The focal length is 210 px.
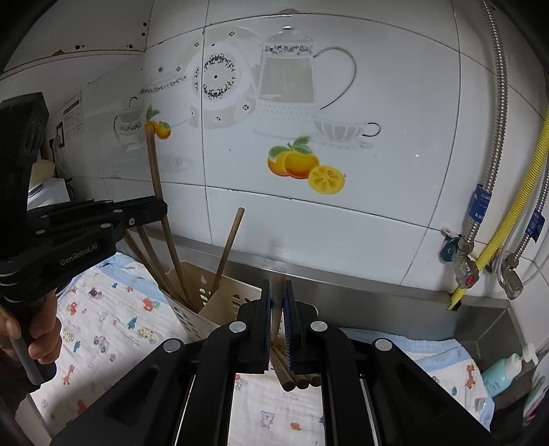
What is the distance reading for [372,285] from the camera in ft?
0.97

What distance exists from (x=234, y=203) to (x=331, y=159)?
6.05 inches

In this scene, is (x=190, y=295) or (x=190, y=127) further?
(x=190, y=295)

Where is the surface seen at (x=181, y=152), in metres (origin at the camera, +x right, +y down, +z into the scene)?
(-0.144, -0.125, 0.288)

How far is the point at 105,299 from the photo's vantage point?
349mm

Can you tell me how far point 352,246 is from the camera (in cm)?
28.8

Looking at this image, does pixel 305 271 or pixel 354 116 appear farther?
pixel 305 271

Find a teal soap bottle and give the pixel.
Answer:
(504,372)

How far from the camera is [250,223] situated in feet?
1.05

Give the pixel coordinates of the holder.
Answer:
(191, 291)

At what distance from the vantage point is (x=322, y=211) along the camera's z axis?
275 mm

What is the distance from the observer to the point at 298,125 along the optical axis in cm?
22.5

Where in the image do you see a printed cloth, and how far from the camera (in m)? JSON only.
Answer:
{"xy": [103, 328], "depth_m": 0.290}

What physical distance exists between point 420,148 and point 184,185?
1.137 feet

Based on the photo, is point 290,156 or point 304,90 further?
point 290,156

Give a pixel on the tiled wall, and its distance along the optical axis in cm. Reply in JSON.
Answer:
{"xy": [308, 85], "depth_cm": 19.5}

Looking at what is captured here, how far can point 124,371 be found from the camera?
0.23m

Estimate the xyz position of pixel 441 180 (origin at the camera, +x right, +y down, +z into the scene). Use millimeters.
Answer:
(211, -66, 198)

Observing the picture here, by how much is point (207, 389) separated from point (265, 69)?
0.926 feet

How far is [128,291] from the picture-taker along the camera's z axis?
38.0cm

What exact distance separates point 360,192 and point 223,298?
23.2cm

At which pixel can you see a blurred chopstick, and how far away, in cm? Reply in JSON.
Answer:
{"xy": [276, 301], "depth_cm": 12.3}
